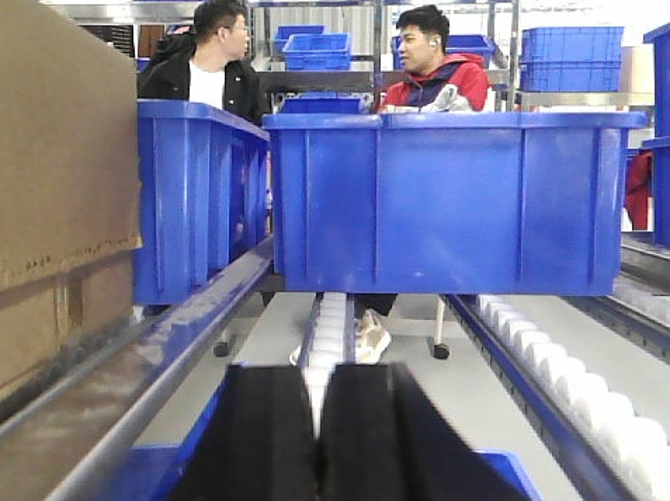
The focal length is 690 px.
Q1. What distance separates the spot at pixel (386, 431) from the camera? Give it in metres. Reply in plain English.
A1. The camera is 0.100 m from the spot at pixel (386, 431).

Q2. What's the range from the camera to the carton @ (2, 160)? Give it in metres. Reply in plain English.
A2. It's about 0.334 m away.

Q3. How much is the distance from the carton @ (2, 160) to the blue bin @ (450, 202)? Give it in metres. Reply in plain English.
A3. Somewhere around 0.431 m.

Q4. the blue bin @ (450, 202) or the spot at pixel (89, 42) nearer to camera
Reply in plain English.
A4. The spot at pixel (89, 42) is nearer the lens.

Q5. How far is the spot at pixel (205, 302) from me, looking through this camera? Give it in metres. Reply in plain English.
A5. Approximately 0.539 m.

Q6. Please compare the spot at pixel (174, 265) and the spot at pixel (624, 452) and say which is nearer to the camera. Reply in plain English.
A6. The spot at pixel (624, 452) is closer to the camera.

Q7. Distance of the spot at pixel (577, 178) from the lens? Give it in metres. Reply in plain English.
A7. Around 0.661 m.

